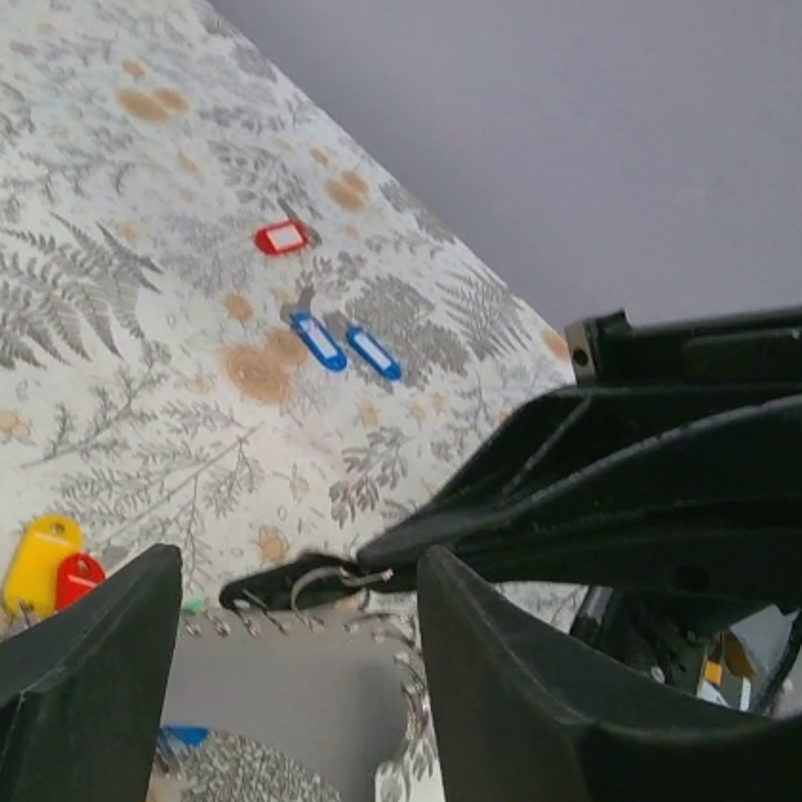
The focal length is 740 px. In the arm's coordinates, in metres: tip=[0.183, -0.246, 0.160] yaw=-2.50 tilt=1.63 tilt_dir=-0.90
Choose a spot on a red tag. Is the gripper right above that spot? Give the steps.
Red tag: at (77, 570)
Going straight down, the gripper lands at: (71, 795)
Error right in the image ≈ -0.019 m
Error up in the image ≈ 0.078 m
Image right, in the arm's axes = (cos(yaw), sin(yaw)) = (cos(-2.50), sin(-2.50)) = (-0.801, -0.598)
Image up, in the arm's axes = (-sin(yaw), cos(yaw)) = (0.598, -0.801)
Move = error right × image right + error up × image up = -0.019 × (-0.801, -0.598) + 0.078 × (0.598, -0.801) = (0.062, -0.051) m
New position = tip + move = (0.183, -0.246) + (0.062, -0.051) = (0.245, -0.297) m
Length of the move = √(0.062² + (-0.051)²) = 0.080 m
Lined up (within 0.02 m)? 0.080 ≥ 0.02, so no
